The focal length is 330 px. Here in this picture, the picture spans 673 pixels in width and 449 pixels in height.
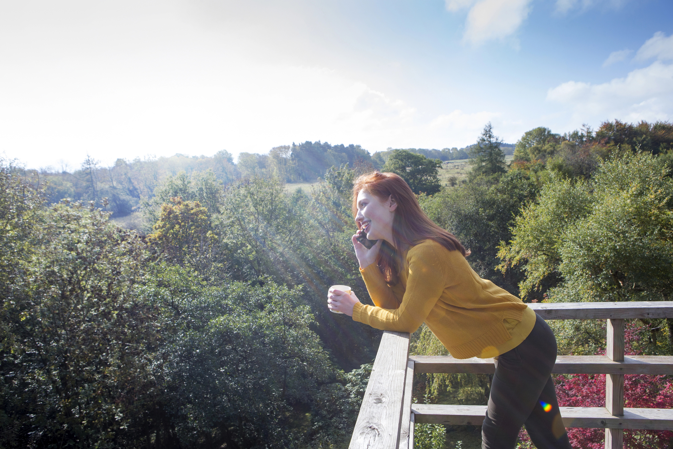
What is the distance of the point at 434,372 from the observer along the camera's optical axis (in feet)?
6.32

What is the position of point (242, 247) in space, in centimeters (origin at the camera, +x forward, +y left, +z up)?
(1972, 560, -134)

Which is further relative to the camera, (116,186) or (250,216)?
(116,186)

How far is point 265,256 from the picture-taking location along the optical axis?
1972 cm

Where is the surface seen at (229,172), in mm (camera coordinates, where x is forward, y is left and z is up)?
(51094, 16436, 7972)

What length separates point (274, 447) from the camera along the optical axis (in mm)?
8789

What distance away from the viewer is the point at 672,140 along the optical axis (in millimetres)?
30250

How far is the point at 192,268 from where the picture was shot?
468 inches

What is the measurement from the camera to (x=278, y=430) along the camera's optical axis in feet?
29.3

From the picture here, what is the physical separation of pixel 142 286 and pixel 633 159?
22.2 m

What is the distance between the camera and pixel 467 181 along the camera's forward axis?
1303 inches

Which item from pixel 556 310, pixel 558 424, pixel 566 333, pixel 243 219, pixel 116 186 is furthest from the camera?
pixel 116 186

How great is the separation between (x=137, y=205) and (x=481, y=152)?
40340 mm

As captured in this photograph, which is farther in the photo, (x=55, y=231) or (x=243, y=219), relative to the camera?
(x=243, y=219)

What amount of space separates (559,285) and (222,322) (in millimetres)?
14475

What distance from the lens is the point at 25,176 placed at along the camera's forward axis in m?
14.6

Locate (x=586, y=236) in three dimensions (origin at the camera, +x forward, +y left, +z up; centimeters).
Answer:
(1148, -865, -43)

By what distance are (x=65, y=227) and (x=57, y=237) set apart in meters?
0.84

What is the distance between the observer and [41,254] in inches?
340

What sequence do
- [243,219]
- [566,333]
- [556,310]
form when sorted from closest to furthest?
[556,310], [566,333], [243,219]

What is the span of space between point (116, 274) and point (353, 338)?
12.2m

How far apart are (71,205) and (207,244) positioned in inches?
291

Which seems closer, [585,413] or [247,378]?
[585,413]
